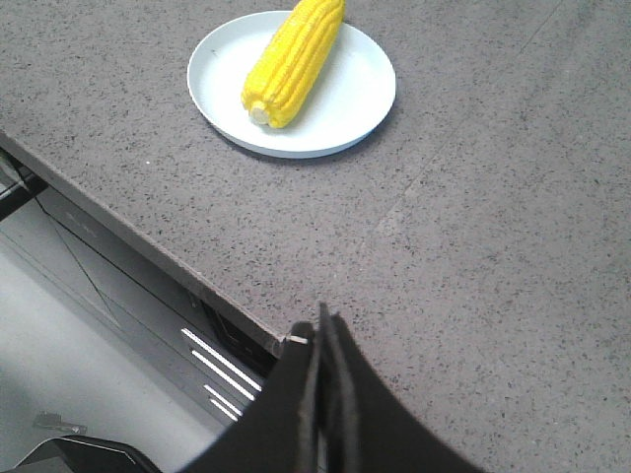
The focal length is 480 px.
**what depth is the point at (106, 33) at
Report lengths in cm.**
Somewhere near 47.0 cm.

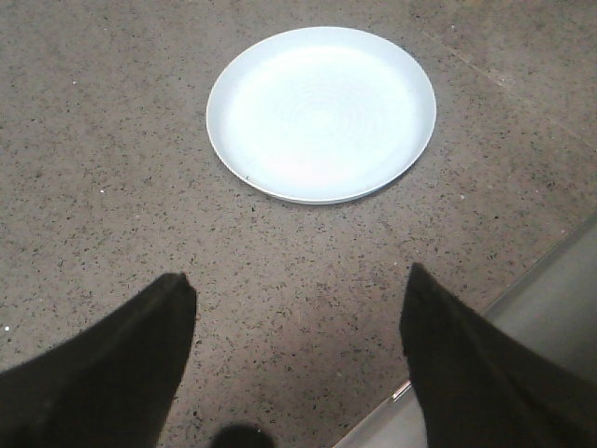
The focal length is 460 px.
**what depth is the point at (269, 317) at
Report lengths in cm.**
Somewhere near 30.5 cm.

